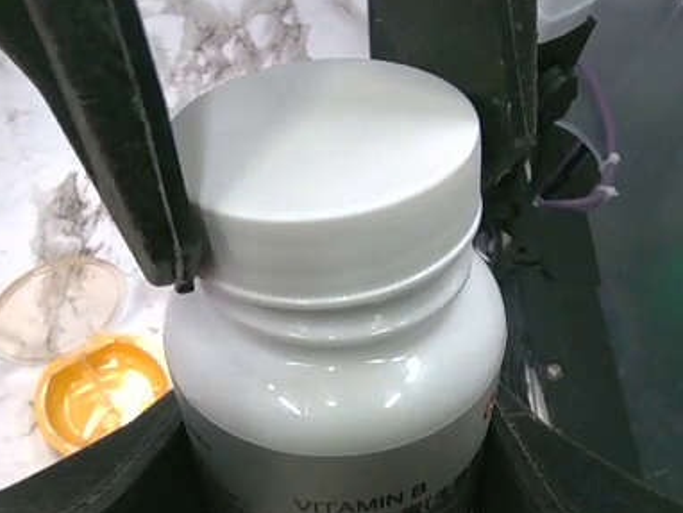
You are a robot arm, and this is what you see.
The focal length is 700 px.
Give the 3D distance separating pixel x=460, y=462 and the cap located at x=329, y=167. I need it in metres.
0.048 metres.
